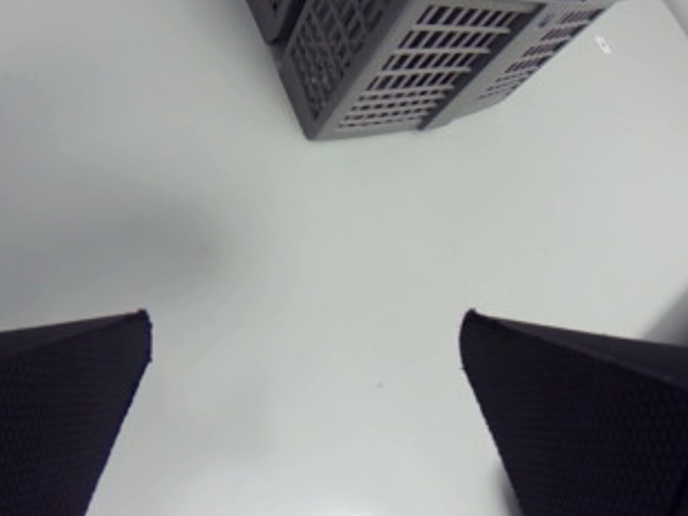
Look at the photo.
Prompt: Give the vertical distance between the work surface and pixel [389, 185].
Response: 0.0 cm

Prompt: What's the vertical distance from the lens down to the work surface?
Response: 20.8 cm

